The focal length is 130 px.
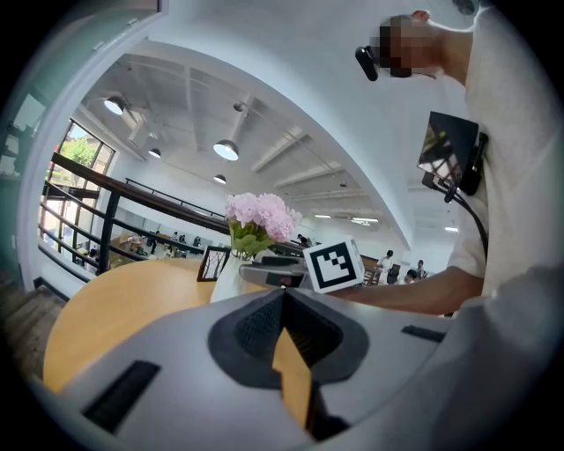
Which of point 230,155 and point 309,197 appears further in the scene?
point 309,197

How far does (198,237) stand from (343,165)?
6.18 m

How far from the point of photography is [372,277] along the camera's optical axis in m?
2.32

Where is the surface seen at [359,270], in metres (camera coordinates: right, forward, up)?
(0.097, 0.148, -0.057)

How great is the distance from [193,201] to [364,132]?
6.17 m

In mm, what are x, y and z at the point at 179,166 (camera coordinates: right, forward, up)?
(-4349, 4579, 2503)

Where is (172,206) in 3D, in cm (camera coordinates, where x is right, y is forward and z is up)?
(-61.8, 62.6, 10.8)

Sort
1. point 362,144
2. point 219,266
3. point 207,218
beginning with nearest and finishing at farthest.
point 219,266
point 207,218
point 362,144

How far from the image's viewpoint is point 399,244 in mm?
4243

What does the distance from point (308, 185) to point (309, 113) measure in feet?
14.70

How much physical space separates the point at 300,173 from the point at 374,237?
414.5 cm

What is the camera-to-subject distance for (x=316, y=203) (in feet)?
20.66

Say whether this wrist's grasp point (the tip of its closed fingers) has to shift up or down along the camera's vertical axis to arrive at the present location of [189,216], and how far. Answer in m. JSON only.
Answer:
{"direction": "up", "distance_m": 0.107}

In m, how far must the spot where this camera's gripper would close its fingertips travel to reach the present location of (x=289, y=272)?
0.09

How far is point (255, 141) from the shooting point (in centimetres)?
385.7

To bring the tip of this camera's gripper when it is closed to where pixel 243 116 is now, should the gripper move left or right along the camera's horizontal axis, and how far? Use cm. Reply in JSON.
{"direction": "left", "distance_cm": 83.4}

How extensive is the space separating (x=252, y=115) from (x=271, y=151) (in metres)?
1.49

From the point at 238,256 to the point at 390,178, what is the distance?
2990 millimetres

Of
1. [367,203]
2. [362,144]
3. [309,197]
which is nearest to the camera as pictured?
[362,144]

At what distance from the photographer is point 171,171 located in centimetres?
451.7

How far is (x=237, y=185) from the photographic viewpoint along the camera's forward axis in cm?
589.1

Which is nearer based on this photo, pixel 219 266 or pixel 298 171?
pixel 219 266

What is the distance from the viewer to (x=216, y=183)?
18.224 ft

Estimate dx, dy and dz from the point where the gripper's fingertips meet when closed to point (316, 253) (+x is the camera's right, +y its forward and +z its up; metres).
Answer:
(0.039, 0.061, 0.016)

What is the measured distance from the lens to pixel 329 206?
6.02 metres

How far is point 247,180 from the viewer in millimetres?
6028

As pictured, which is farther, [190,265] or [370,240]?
[370,240]
